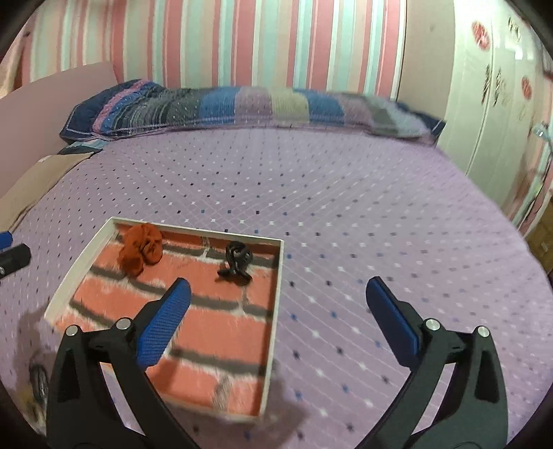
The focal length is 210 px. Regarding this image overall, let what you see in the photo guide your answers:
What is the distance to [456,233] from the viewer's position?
1.252 ft

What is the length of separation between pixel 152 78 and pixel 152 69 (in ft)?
0.25

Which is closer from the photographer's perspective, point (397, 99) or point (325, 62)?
point (325, 62)

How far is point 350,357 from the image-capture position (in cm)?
20.4

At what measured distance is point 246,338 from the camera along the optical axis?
8.76 inches

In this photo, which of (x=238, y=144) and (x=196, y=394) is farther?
(x=238, y=144)

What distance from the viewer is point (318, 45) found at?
1092mm

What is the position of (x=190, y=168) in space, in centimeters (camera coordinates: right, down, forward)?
(-23.4, -14.1, 54.3)

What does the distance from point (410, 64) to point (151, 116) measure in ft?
5.60

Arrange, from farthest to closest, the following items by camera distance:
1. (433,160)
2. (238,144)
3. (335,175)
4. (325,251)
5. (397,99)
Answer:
1. (397,99)
2. (433,160)
3. (238,144)
4. (335,175)
5. (325,251)

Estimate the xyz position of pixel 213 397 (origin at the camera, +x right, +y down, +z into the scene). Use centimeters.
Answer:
(-6.6, 18.9, 16.1)

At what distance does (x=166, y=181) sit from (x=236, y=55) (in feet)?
4.04

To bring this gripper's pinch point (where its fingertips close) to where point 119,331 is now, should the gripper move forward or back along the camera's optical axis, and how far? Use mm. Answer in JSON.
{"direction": "back", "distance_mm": 73}

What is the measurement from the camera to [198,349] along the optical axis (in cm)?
20.4

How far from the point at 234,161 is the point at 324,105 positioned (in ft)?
1.88

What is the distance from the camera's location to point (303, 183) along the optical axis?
498 mm

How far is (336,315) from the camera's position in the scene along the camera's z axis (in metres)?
0.25

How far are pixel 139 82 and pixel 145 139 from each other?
812mm

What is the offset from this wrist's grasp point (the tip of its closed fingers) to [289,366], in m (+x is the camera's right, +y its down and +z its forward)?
(0.015, 0.128, 0.070)

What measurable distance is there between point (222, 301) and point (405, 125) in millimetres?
1197

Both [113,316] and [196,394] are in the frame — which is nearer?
[196,394]

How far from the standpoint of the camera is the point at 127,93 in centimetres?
94.0

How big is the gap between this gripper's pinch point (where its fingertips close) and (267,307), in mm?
150

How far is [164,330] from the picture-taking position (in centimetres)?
7.5

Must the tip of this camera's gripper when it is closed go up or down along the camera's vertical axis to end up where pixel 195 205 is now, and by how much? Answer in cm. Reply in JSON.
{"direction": "up", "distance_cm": 6.5}

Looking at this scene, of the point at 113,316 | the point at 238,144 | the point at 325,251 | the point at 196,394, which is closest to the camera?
the point at 196,394

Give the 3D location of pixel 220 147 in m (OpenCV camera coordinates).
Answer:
(-0.183, -0.240, 0.665)
